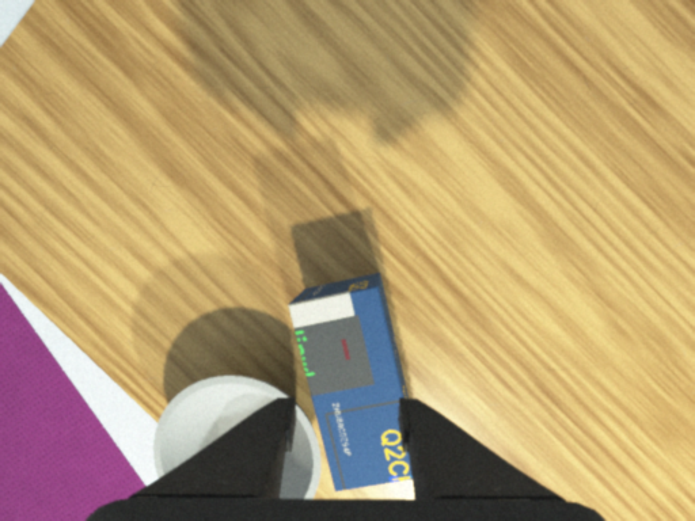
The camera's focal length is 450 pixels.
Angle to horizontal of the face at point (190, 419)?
58 degrees
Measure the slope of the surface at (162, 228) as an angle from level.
0 degrees
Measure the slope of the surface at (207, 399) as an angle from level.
57 degrees
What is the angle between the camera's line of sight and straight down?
9 degrees
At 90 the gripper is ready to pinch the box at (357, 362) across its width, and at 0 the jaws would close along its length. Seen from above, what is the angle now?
77 degrees
